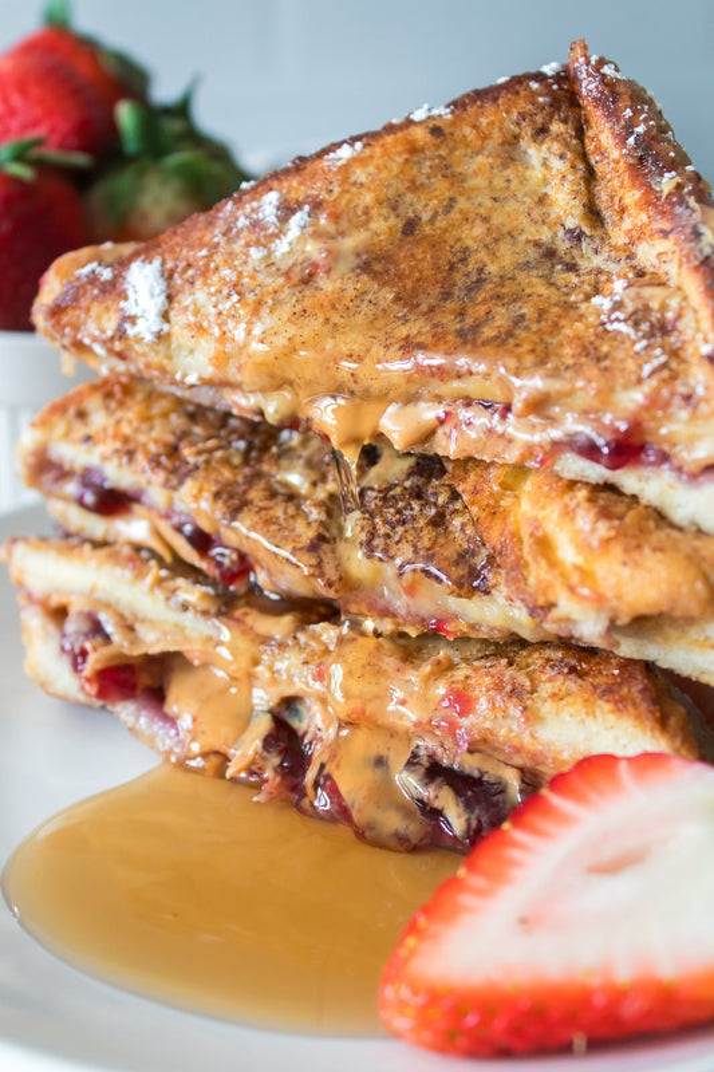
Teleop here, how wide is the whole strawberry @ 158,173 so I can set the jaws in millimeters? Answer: 30 millimetres, roughly.
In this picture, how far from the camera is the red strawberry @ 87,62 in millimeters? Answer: I'd say 351 millimetres.
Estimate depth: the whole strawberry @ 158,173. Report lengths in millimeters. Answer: 335 millimetres.
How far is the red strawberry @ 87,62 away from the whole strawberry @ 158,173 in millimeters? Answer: About 35 millimetres, straight-line.
